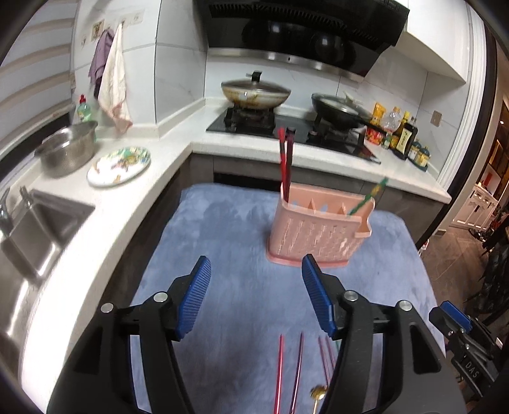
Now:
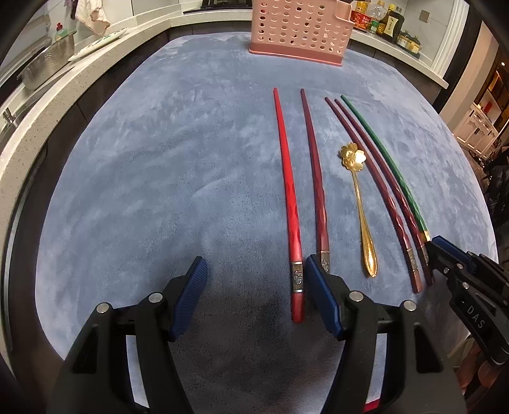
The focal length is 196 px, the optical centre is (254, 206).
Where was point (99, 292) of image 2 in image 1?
out of view
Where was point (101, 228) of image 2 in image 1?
out of view
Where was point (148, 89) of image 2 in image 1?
hidden
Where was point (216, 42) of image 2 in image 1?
[236, 222]
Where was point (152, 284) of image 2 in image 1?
out of view
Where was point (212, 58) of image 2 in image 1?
[233, 266]
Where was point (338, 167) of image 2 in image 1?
[308, 399]
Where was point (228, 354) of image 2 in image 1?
out of view
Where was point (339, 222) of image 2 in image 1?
out of view
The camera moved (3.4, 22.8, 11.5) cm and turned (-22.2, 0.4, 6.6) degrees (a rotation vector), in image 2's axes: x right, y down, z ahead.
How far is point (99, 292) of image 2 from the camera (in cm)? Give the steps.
In image 1: out of view, so can't triangulate
Depth by eye ≈ 10.1 cm
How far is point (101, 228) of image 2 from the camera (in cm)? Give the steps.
In image 1: out of view, so can't triangulate
Depth by eye ≈ 12.3 cm
